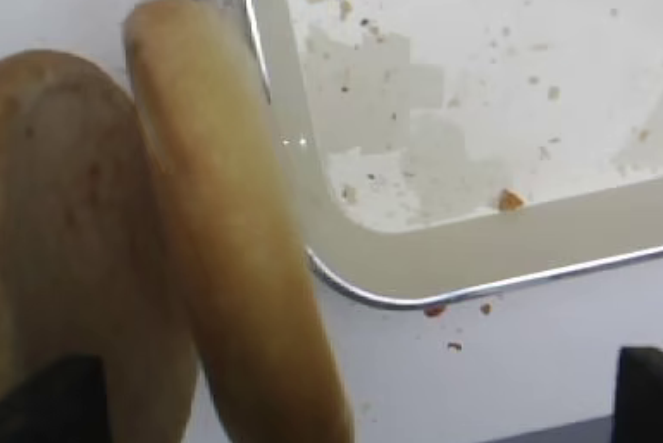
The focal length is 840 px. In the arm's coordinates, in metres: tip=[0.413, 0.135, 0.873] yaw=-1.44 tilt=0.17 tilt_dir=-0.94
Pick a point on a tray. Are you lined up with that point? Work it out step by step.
Tray: at (579, 230)
Spot straight below the gripper: (358, 395)
Offset right in the picture ≈ 0.068 m
Offset up in the picture ≈ -0.002 m
Picture right, in the arm's axes = (cos(yaw), sin(yaw)) = (cos(-1.44), sin(-1.44)) = (0.130, -0.991)
Picture up, in the arm's axes = (-sin(yaw), cos(yaw)) = (0.991, 0.130)
Move = offset right * picture right + offset up * picture up = 0.068 * (0.130, -0.991) + (-0.002) * (0.991, 0.130) = (0.007, -0.068) m
Goal = tip + move = (0.413, 0.135) + (0.007, -0.068) = (0.420, 0.067) m
Length of the move = sqrt(0.007^2 + (-0.068)^2) = 0.068 m
Lined up (within 0.02 m)? 0.068 >= 0.02, so no
